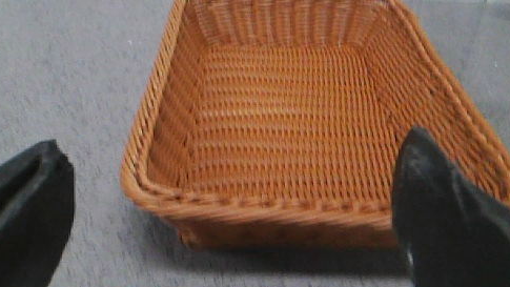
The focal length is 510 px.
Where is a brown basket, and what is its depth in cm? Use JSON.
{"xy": [312, 119], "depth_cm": 45.3}
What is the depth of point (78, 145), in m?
0.423
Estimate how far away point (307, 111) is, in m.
0.463
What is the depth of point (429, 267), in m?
0.092
